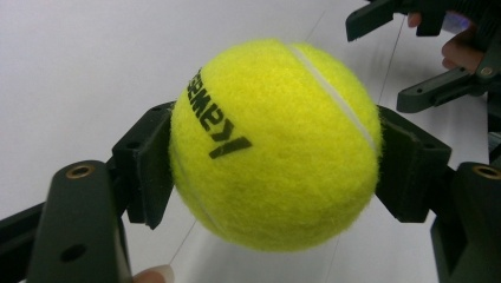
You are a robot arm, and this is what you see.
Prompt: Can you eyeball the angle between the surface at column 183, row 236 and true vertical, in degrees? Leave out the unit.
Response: 90

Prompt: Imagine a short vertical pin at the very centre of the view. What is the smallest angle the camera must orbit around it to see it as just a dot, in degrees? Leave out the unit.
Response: 32

